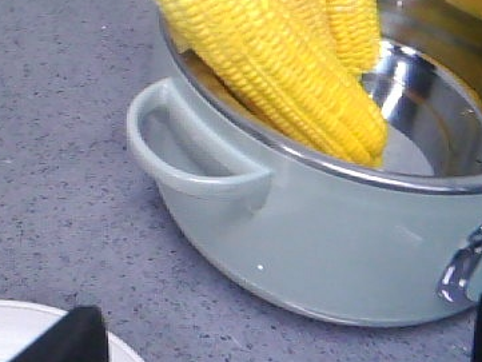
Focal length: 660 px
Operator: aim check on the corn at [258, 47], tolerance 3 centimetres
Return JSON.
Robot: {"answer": true}
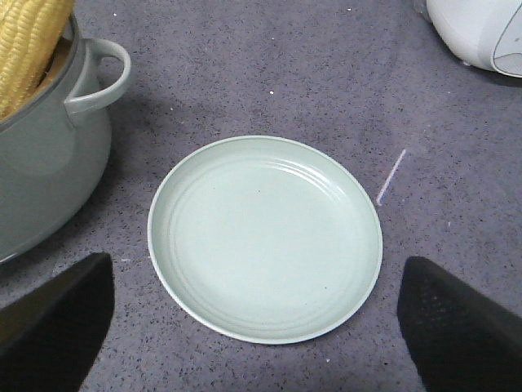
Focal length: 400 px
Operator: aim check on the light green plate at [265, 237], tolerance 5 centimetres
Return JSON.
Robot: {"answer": false}
